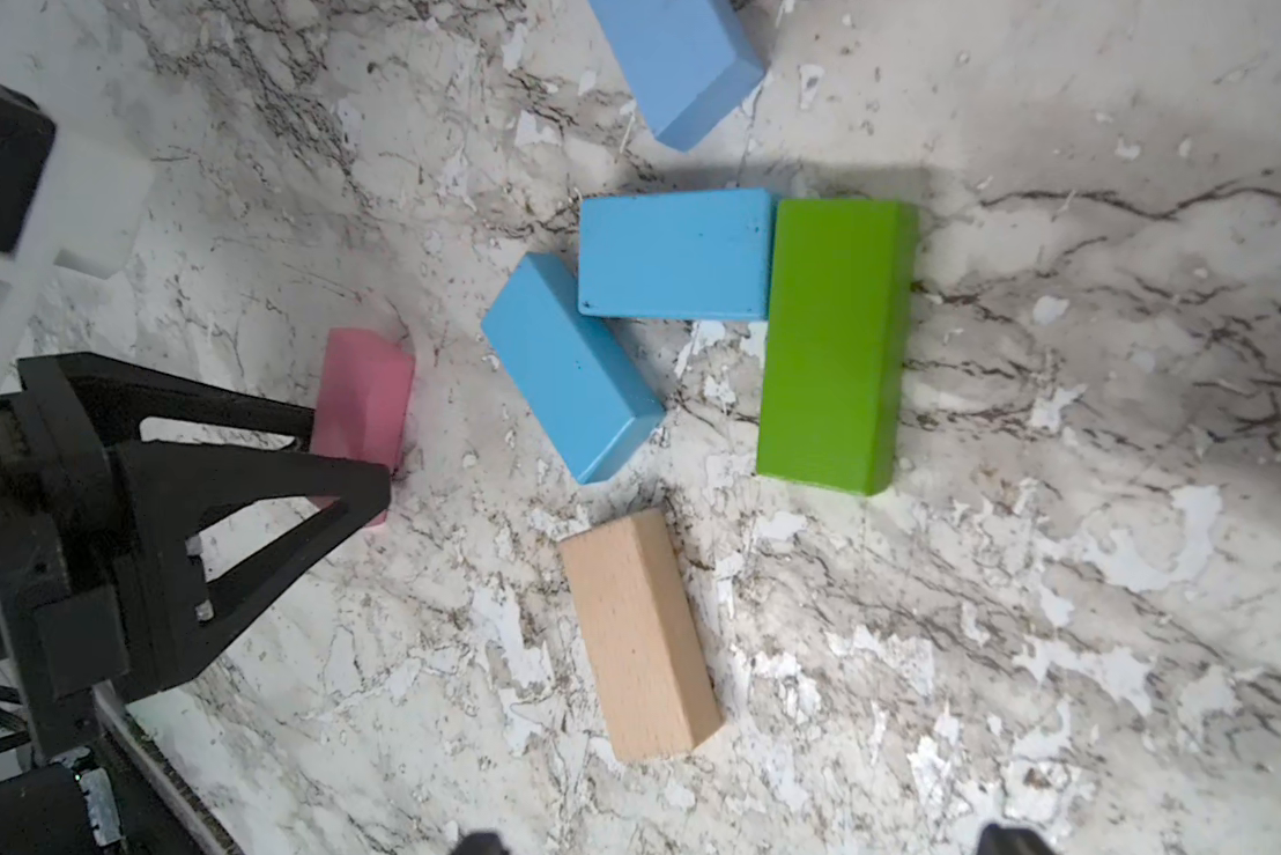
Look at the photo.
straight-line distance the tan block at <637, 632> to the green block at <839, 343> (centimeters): 9.2
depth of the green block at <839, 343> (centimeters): 17.3
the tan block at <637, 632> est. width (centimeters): 3.3
